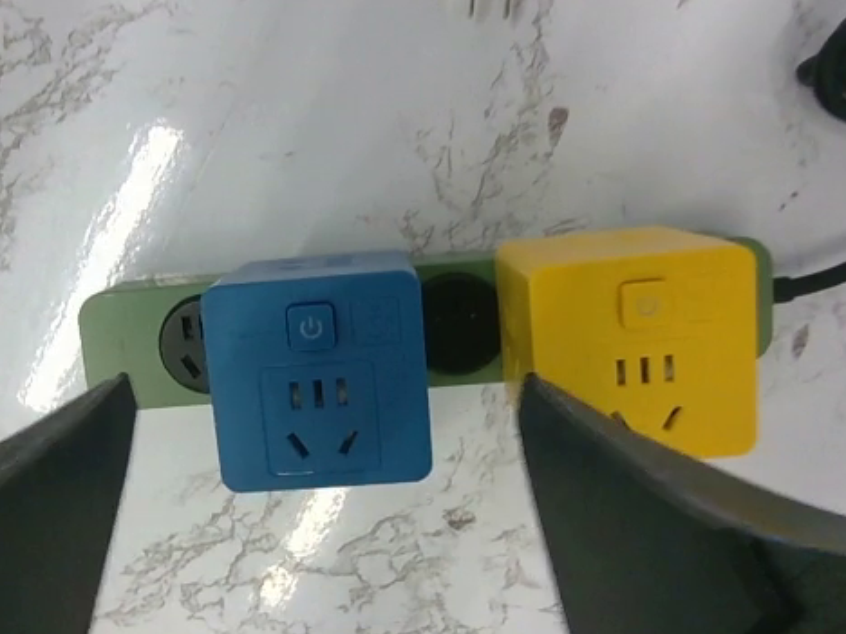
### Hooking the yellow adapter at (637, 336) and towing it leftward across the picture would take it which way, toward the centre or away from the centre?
Toward the centre.

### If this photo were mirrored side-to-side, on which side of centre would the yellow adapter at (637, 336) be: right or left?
Left.

